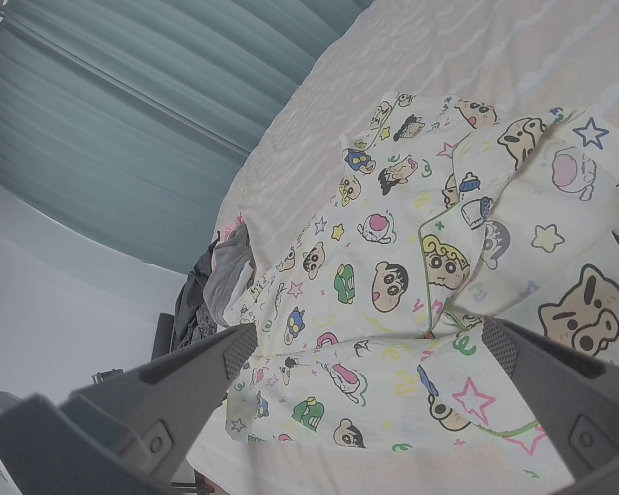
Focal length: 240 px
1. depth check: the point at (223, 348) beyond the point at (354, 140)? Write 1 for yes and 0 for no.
0
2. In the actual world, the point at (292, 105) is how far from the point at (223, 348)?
111.5 cm
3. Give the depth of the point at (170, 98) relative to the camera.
127.6 cm
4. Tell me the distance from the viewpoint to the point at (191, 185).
176.3 cm
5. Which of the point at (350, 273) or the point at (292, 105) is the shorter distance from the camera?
the point at (350, 273)
